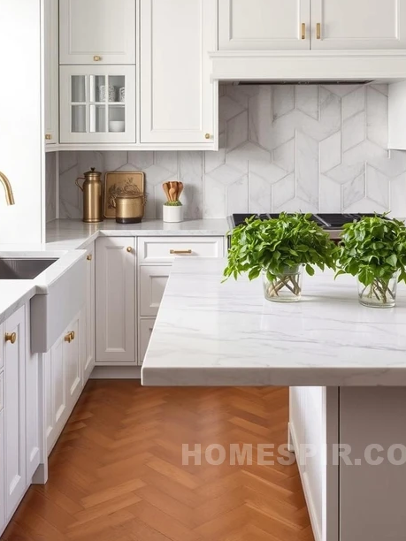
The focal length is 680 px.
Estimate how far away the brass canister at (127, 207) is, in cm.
400.8
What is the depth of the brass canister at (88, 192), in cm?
410.5
